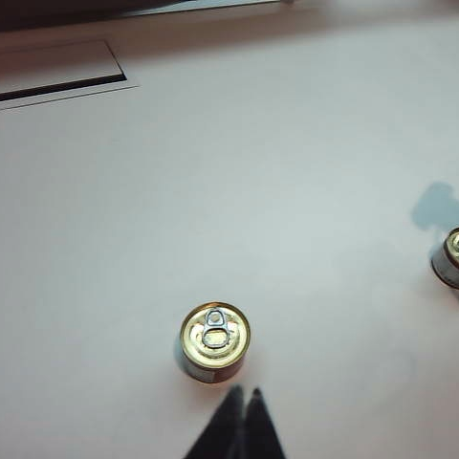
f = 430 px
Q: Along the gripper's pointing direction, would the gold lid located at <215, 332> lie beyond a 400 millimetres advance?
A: nope
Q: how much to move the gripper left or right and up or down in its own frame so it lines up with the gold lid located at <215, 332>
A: It's 4.7 centimetres left and 14.6 centimetres down in the gripper's frame.
